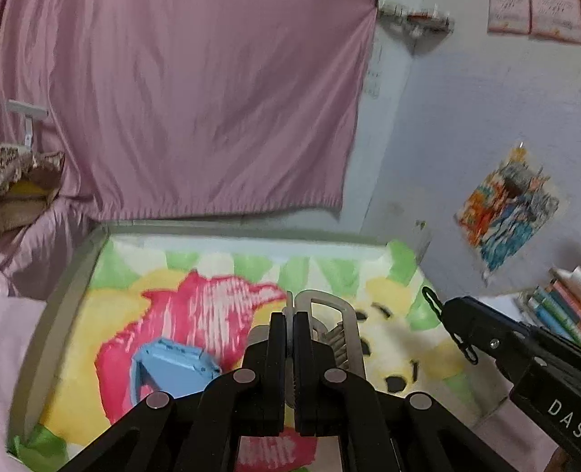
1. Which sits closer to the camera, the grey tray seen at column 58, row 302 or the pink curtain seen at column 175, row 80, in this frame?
The grey tray is closer to the camera.
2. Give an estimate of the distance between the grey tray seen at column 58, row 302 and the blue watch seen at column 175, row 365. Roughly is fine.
Looks like 12 cm.
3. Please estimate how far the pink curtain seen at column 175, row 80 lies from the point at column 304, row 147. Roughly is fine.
Looks like 58 cm.
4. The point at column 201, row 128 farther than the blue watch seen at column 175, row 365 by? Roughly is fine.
The gap is 85 cm.
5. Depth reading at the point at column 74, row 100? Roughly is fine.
The point at column 74, row 100 sits about 73 cm away.
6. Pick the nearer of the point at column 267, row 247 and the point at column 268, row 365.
Should be the point at column 268, row 365.
